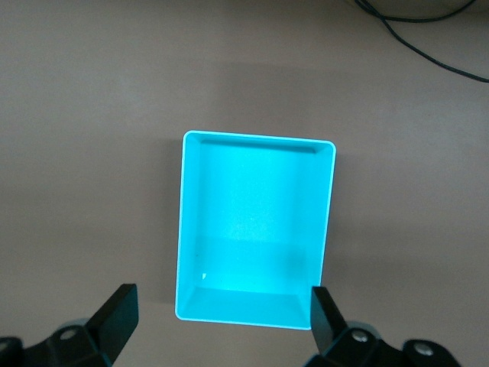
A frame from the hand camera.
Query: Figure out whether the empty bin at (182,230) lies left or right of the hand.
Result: Left
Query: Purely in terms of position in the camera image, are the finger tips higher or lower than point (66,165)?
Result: Lower
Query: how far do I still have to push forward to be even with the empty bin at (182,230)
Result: 333 mm
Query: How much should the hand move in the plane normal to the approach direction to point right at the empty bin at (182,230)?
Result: 94 mm left, then 56 mm down
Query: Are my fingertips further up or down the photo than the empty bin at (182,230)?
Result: Down
